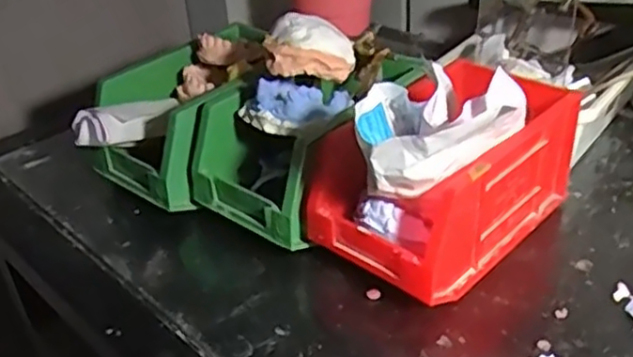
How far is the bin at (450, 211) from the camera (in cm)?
45.7
